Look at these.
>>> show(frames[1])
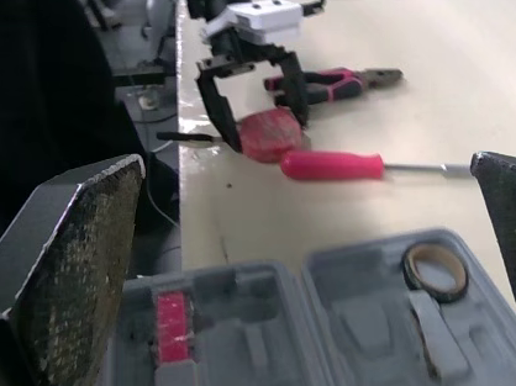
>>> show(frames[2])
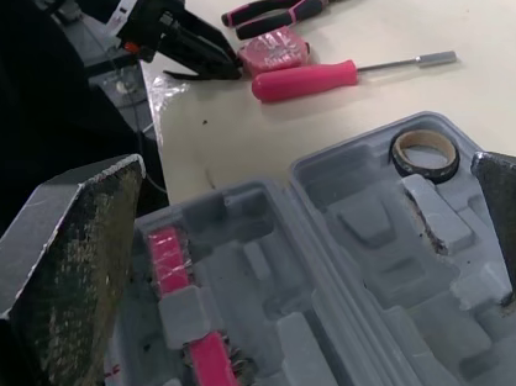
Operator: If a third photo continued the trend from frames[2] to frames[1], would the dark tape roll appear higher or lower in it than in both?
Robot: lower
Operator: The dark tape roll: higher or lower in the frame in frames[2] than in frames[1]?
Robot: higher
